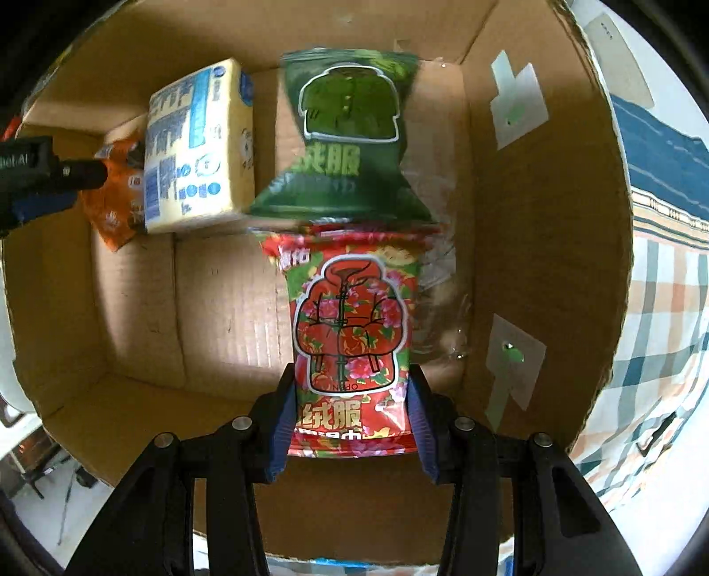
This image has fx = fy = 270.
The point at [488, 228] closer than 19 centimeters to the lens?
Yes.
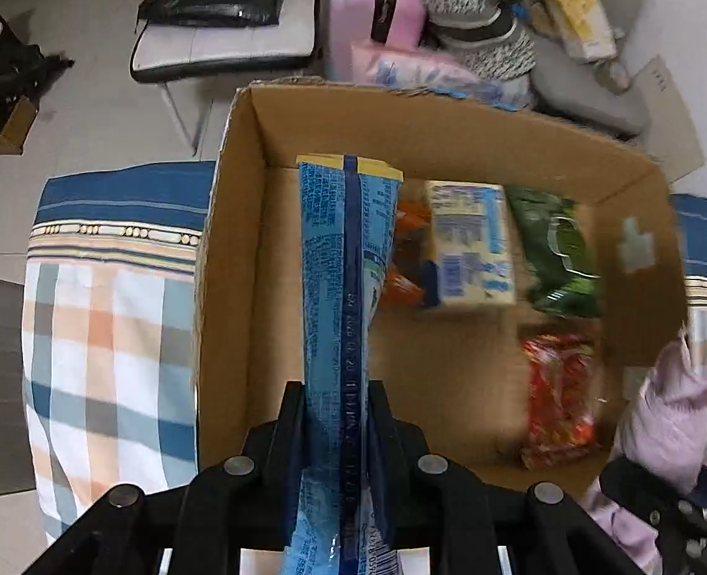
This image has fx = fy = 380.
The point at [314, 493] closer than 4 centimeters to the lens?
No.
